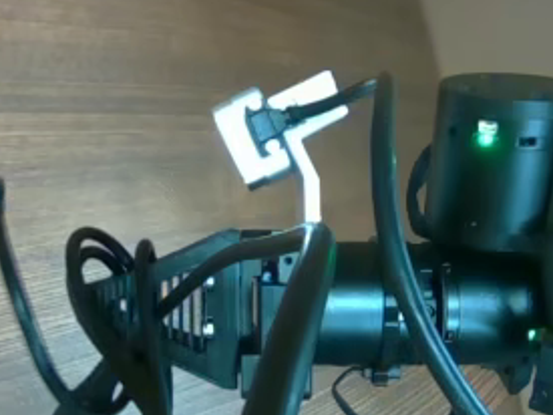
the spot at (139, 129) vs the spot at (435, 252) farther ... spot at (139, 129)
camera-to-spot at (157, 224) distance (metres) ... 0.502
estimated depth of the spot at (358, 140) (metres) ... 0.738
camera proximity the spot at (477, 17) vs the spot at (51, 47) ... spot at (51, 47)
the spot at (179, 162) depth from viewpoint (metres) ... 0.533
the spot at (477, 17) to the spot at (157, 224) dist (metres) ... 0.581
